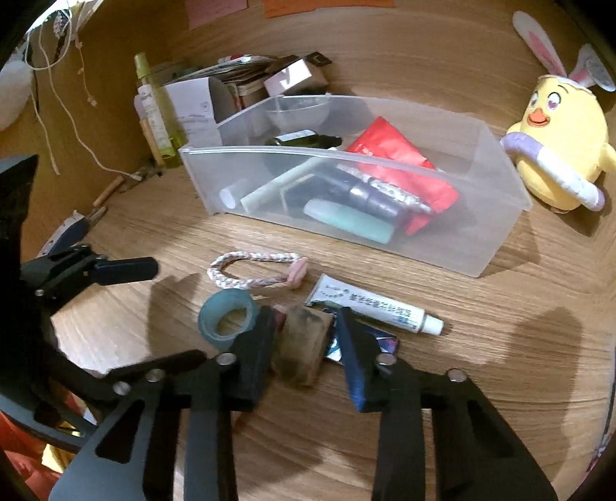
Q: Now determine: pixel x=395, y=188 or pixel x=187, y=255, which is farther from the camera? Answer in a sentence.
A: In this photo, of pixel x=395, y=188 and pixel x=187, y=255, the more distant one is pixel x=187, y=255.
Q: How far does the camera sit from pixel x=466, y=268 (inches)? Answer in a sentence.
A: Pixel x=466, y=268 appears at a camera distance of 5.5 inches.
Q: please estimate depth for pixel x=380, y=134
Measure in inches. Answer in a sentence.
A: Pixel x=380, y=134 lies at roughly 8.0 inches from the camera.
Q: Which sits in front relative to the camera, pixel x=422, y=243 or pixel x=276, y=271? Answer in a sentence.
A: Of the two, pixel x=422, y=243 and pixel x=276, y=271, the one nearest the camera is pixel x=422, y=243.
Q: So is pixel x=152, y=301 further from the camera than 3 inches, would you say?
A: yes
Q: Between pixel x=276, y=271 and pixel x=466, y=268, how far is it (inches)? Answer in a sentence.
A: distance from pixel x=466, y=268 to pixel x=276, y=271 is roughly 5.4 inches
